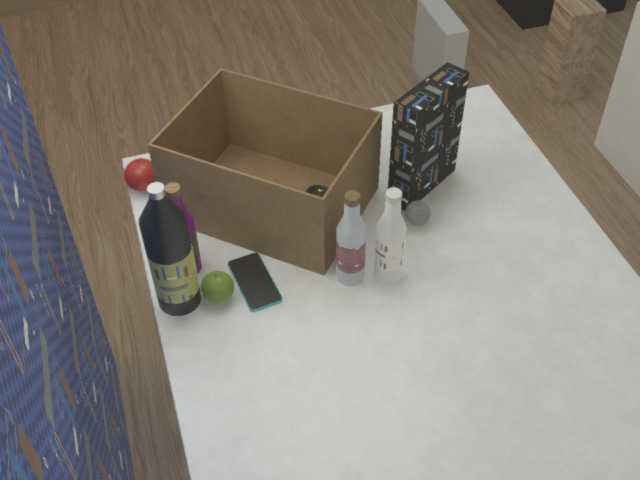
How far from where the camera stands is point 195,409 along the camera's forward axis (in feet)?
4.773

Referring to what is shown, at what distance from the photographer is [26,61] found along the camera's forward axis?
365.8 centimetres

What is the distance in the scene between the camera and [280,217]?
1.607 meters

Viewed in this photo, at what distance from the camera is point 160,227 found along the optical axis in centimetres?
143.1

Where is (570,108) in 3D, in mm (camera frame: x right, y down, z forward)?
(1061, -557, 3368)

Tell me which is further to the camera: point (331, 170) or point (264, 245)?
point (331, 170)

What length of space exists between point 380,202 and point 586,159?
161.7 centimetres

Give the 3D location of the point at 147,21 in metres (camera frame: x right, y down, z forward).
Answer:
(-0.843, -1.068, 3.884)

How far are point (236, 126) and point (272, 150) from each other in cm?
10.4

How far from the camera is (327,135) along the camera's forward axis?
1811mm

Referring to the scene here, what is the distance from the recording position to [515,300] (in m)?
1.623

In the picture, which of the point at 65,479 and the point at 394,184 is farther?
the point at 394,184

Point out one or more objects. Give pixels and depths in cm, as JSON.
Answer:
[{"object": "ball", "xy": [418, 213], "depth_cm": 173.2}]

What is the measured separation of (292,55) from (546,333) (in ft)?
7.914

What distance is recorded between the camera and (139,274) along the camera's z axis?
2750 millimetres

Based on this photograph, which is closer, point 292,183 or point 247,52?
point 292,183

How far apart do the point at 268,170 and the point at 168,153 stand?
1.100 ft

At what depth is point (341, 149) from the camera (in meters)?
1.821
